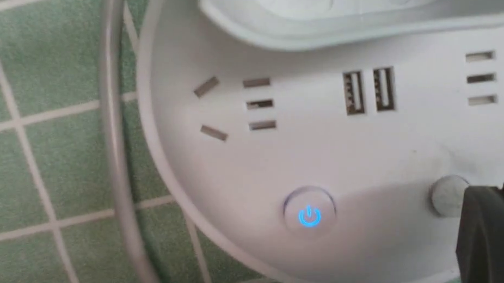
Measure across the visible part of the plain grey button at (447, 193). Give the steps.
True size ~ 1.3 cm
Edges: (440, 216), (453, 175)
Size in the image = sqrt((453 - 440)**2 + (216 - 175)**2) = 43 px
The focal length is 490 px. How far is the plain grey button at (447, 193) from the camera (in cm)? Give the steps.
Distance from the camera = focal length * true size / size in the image = 490 * 1.3 / 43 = 14.8 cm
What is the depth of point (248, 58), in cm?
14.0
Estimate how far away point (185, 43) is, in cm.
13.9
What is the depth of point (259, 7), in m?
0.135
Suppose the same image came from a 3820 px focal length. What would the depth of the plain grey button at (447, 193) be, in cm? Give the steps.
Distance from the camera = focal length * true size / size in the image = 3820 * 1.3 / 43 = 115.5 cm
